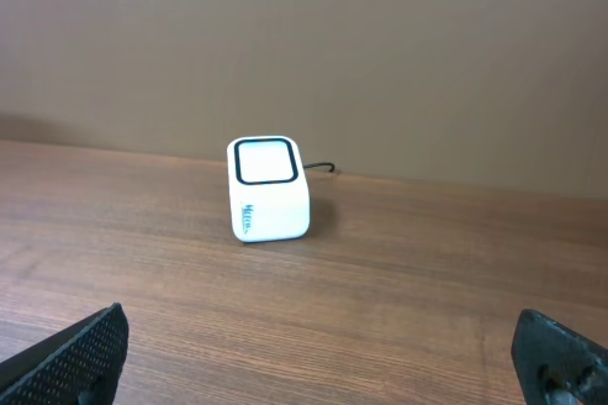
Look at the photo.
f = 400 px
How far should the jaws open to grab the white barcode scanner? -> 9.0 centimeters
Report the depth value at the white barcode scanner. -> 46.5 centimeters
